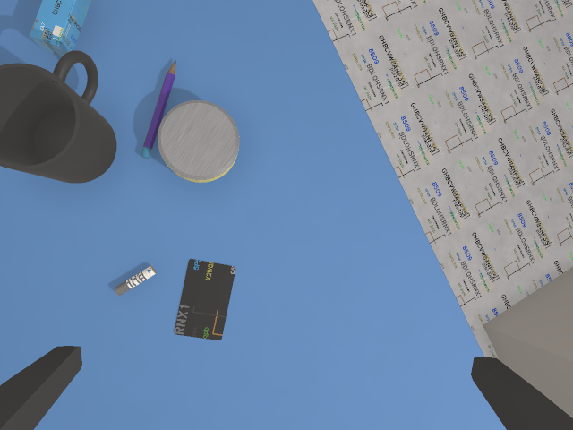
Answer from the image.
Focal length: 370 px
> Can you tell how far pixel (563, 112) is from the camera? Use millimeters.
Pixel (563, 112) sits about 1310 mm away.
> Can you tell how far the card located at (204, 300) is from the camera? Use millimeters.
The card located at (204, 300) sits about 424 mm away.
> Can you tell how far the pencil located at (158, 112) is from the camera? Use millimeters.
The pencil located at (158, 112) sits about 409 mm away.
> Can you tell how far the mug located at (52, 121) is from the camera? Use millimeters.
The mug located at (52, 121) sits about 394 mm away.
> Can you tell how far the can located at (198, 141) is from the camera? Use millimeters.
The can located at (198, 141) sits about 391 mm away.
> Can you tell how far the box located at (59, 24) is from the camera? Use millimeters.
The box located at (59, 24) sits about 371 mm away.
